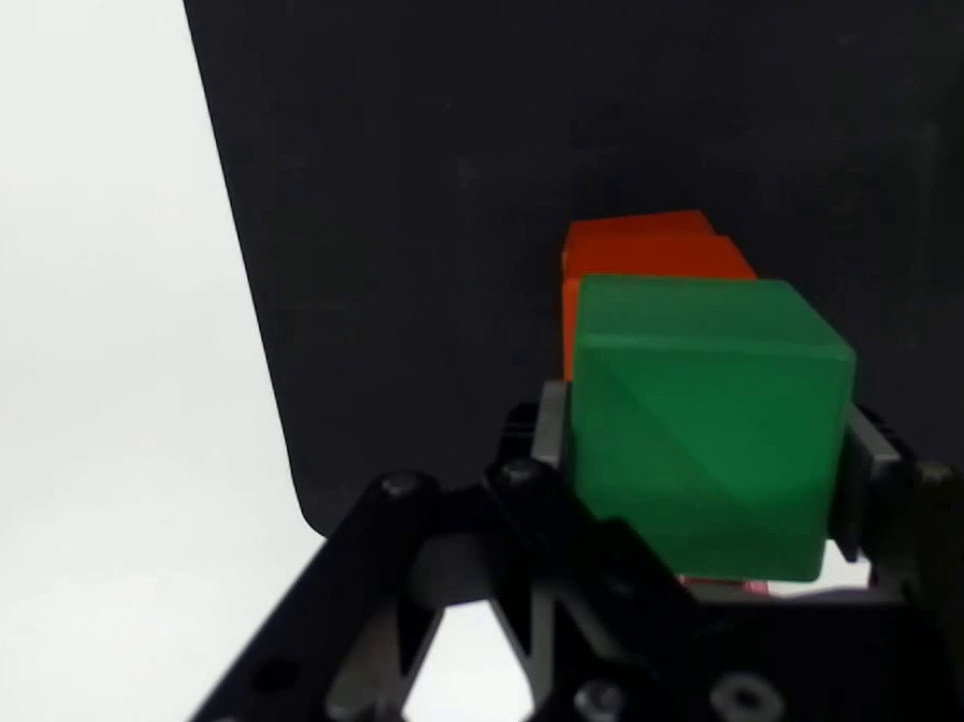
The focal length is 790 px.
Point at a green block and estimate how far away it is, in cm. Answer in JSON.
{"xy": [707, 378], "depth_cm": 14.6}
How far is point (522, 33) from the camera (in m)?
0.282
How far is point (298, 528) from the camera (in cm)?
37.7
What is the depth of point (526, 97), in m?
0.290
